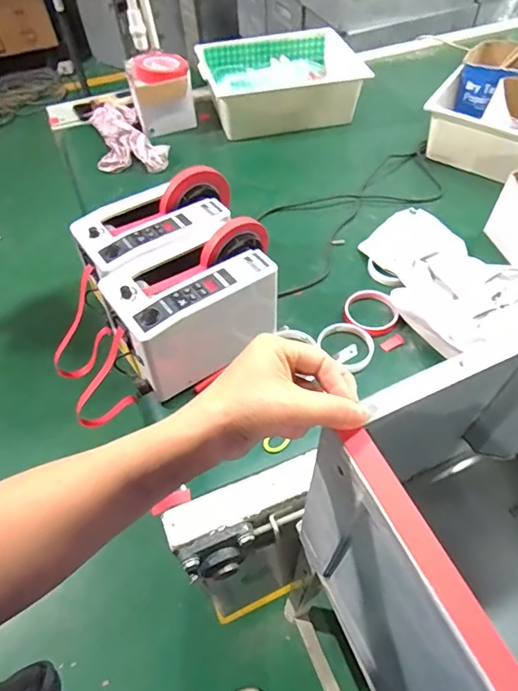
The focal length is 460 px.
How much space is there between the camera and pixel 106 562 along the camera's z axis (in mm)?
1221

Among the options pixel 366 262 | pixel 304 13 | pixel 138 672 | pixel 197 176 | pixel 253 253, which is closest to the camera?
pixel 253 253

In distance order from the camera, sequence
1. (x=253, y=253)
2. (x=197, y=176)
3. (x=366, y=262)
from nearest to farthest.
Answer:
1. (x=253, y=253)
2. (x=197, y=176)
3. (x=366, y=262)

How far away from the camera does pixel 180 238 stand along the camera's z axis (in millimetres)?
665

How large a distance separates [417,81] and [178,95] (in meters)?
0.638

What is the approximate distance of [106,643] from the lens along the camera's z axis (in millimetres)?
1133

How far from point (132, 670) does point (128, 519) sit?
107.6 cm

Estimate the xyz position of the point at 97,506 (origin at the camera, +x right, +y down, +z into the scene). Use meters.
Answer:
(-0.091, 0.090, 0.258)

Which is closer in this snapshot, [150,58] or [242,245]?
[242,245]

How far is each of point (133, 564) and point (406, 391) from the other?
1157mm

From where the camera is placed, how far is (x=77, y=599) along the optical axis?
1.177m

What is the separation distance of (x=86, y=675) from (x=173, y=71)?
1.439 meters

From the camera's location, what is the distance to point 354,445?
283 mm

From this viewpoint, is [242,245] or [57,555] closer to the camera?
[57,555]

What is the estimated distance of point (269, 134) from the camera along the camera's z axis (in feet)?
3.650

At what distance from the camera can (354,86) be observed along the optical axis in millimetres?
1073

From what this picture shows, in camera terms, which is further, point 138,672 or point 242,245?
point 138,672

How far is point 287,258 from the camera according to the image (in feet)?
2.688

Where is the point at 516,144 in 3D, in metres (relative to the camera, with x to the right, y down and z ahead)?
(0.504, -0.393, 0.903)

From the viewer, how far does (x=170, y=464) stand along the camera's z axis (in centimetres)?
26.1

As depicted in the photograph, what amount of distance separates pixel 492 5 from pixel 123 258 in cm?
184.5

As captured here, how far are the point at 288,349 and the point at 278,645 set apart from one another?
3.552 ft

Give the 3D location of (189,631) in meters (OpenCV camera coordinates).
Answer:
(-0.170, 0.699, 1.131)
